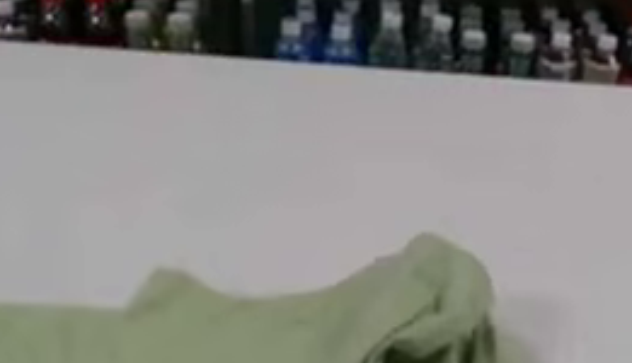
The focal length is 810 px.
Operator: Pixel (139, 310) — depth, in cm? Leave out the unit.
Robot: 34.4
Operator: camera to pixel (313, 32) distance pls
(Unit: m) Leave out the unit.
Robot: 1.377
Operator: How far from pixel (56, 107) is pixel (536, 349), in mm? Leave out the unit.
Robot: 347
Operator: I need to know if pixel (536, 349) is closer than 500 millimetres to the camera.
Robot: Yep
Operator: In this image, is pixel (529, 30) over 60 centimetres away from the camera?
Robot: Yep
